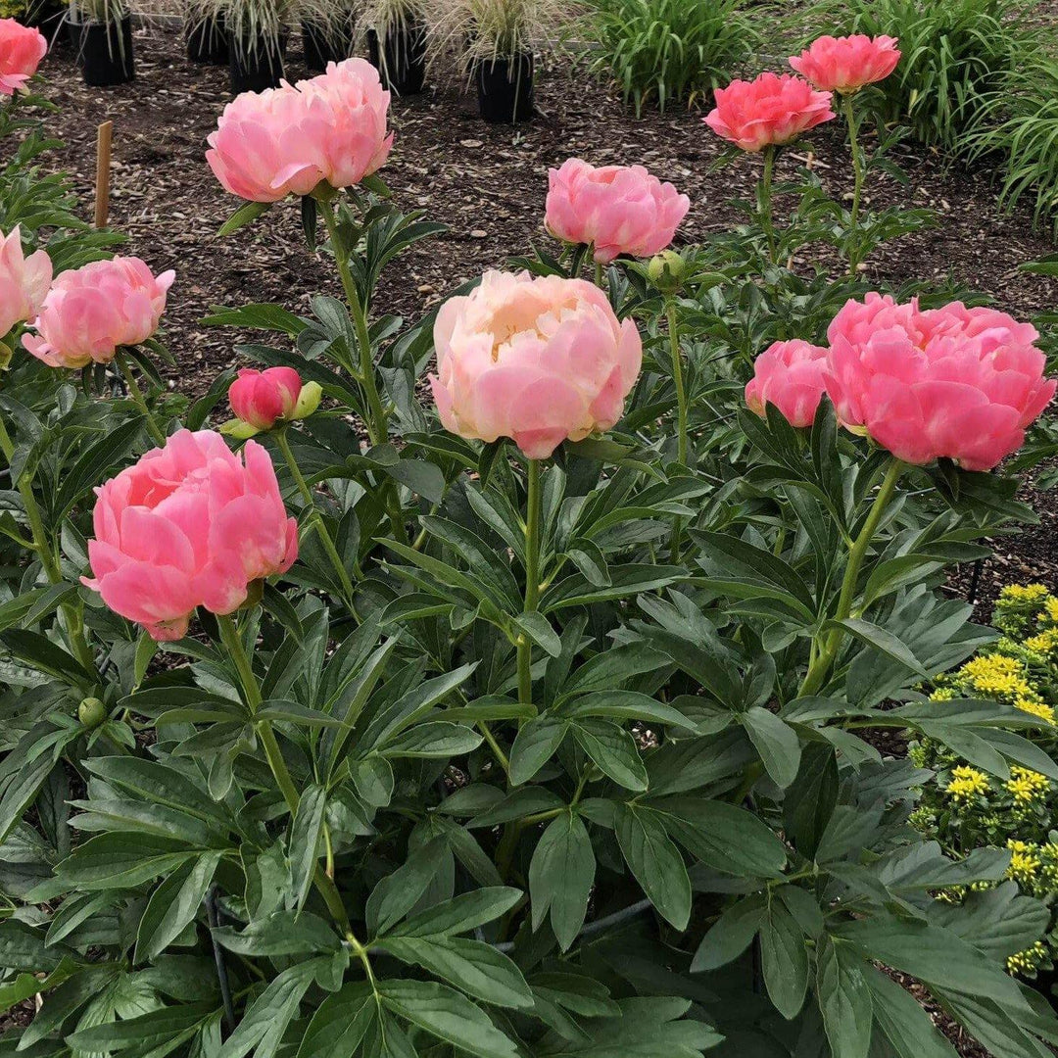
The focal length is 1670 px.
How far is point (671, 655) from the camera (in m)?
1.077
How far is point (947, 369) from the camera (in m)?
1.005
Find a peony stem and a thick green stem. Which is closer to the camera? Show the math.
Peony stem: pixel (277, 757), depth ≈ 103.2 cm
Thick green stem: pixel (367, 371), depth ≈ 130.1 cm
Compare the depths: 103.2 < 130.1
Closer: peony stem
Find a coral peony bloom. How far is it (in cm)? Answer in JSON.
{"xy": [187, 531], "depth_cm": 95.8}
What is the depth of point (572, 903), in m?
1.042
